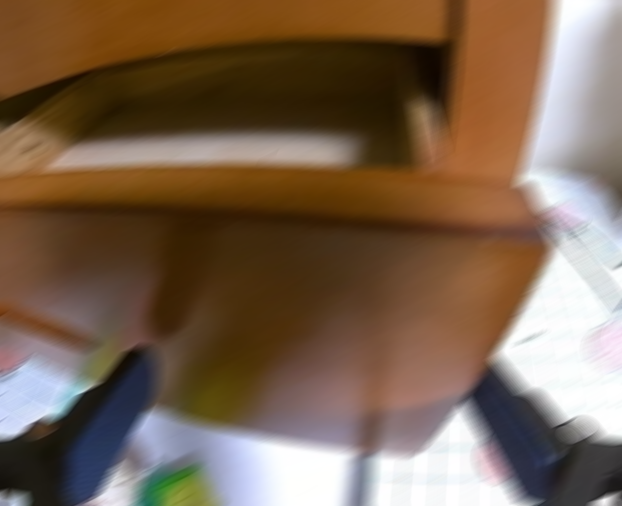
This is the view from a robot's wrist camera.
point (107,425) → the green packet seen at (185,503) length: 22 centimetres
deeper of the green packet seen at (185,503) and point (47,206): The green packet seen at (185,503)
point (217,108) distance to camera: 35 centimetres
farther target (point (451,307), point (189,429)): Point (189,429)
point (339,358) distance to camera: 10 centimetres
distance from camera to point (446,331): 8 centimetres
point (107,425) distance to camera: 8 centimetres
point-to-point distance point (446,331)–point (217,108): 34 centimetres
